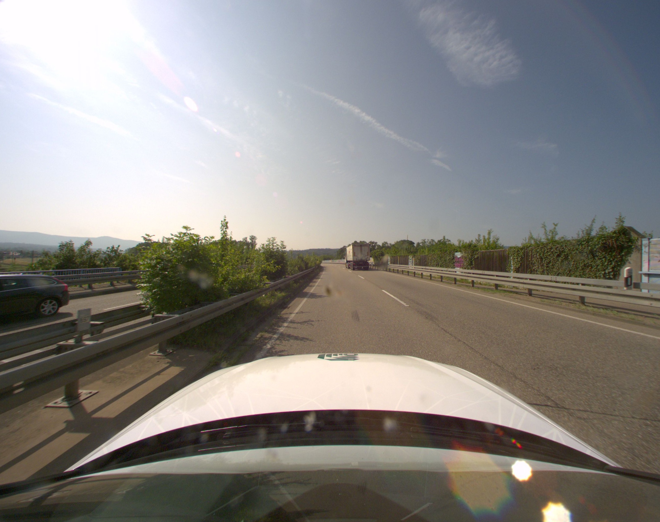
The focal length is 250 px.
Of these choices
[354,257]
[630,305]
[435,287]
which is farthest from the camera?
[354,257]

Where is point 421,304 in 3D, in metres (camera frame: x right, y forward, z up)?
(2.95, 8.44, -1.51)

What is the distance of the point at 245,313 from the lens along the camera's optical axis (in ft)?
22.0

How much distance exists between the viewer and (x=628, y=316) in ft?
18.7

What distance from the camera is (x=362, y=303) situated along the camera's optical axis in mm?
8798

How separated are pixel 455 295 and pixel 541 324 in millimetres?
4459

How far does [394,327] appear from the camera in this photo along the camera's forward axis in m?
5.68

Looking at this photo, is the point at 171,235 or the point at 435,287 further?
the point at 435,287

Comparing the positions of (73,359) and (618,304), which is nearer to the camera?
(73,359)

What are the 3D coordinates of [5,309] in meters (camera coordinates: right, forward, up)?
(-9.58, 7.19, -1.43)

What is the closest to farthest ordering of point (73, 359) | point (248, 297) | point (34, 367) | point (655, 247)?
point (34, 367) → point (73, 359) → point (248, 297) → point (655, 247)

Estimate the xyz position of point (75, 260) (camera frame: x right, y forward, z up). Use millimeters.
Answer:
(-21166, 20161, -57)

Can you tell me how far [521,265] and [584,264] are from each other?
140 inches

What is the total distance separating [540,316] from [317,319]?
225 inches

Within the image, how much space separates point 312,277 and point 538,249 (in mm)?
15021

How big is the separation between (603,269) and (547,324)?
22.1 ft

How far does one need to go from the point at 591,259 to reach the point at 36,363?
14836mm

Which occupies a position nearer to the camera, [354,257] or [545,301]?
[545,301]

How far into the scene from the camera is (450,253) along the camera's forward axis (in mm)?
21805

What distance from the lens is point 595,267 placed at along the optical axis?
969 centimetres

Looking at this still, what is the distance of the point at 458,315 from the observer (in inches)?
259

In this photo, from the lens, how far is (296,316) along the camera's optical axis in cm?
712

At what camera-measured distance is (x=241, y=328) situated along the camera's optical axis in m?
5.21
